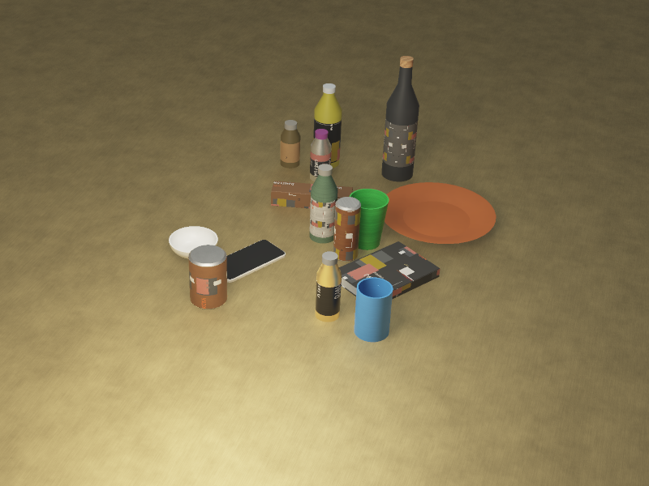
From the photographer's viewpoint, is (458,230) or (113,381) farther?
(458,230)

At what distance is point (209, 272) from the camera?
2080 mm

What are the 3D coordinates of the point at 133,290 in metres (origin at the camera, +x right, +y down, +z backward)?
(-0.385, 0.096, -2.178)

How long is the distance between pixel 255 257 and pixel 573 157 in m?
0.920

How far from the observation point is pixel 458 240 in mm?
2340

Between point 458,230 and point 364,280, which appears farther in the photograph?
point 458,230

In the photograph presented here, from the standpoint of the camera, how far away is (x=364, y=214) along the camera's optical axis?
2.268 meters

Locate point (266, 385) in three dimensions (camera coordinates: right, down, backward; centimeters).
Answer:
(-10.5, 25.7, -195.2)

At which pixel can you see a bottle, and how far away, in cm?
(329,120), 254.8 cm

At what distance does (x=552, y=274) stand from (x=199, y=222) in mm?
774

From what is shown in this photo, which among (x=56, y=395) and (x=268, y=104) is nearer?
(x=56, y=395)

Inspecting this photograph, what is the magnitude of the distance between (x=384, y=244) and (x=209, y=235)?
378mm

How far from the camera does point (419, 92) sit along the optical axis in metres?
2.996

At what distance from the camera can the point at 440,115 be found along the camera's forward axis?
288.3 centimetres

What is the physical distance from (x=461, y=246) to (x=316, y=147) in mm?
425

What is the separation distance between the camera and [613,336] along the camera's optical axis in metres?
2.108

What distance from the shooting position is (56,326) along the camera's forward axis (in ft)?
6.794

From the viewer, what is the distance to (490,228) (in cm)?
238.1
